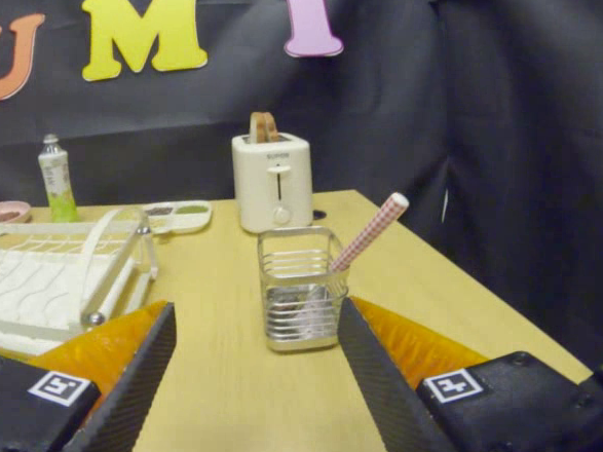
The white toaster has a width of 126 mm.
The camera is separated from the white dish rack by 337 mm.
